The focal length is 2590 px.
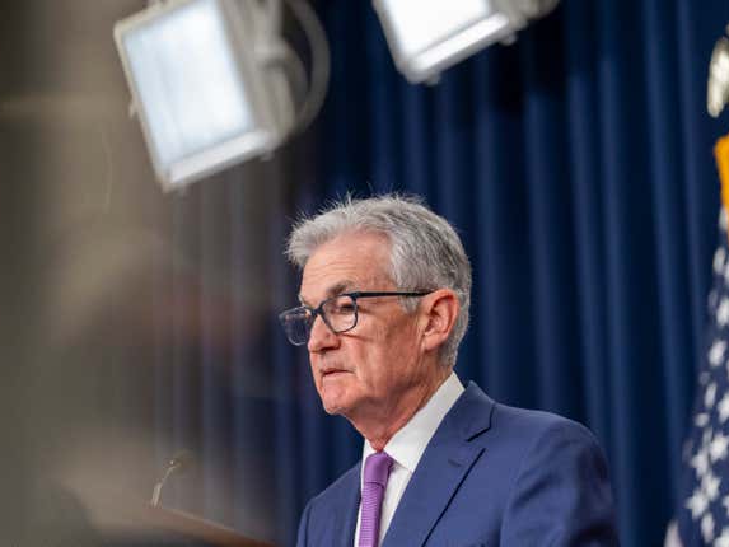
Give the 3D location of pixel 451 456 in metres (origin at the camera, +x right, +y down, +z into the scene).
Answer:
(0.14, 0.29, 4.18)

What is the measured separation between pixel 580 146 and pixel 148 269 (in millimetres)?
2880

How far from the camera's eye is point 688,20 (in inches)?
298

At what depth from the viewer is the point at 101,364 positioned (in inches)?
416

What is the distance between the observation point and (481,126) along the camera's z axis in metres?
8.63

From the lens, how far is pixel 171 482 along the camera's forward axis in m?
9.91

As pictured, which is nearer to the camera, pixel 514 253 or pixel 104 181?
pixel 514 253

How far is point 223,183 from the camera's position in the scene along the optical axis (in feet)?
33.8

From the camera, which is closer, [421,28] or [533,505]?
[533,505]

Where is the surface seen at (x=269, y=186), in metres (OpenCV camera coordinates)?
(-0.37, -0.33, 9.91)

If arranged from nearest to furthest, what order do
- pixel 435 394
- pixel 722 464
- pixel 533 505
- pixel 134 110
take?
pixel 533 505 → pixel 435 394 → pixel 722 464 → pixel 134 110

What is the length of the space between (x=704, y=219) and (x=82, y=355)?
392cm

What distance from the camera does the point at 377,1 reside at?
26.1 feet

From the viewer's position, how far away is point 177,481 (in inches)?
390

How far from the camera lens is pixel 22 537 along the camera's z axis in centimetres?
408

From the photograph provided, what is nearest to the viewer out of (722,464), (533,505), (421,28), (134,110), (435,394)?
(533,505)

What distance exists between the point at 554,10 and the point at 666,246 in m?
1.16

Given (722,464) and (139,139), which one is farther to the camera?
(139,139)

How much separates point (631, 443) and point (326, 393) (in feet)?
10.7

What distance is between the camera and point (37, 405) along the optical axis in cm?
1057

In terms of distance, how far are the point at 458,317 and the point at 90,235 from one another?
6.32 m

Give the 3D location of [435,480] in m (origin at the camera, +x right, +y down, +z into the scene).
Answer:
(0.11, 0.33, 4.12)

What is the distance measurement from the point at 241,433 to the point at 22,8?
7.36 ft
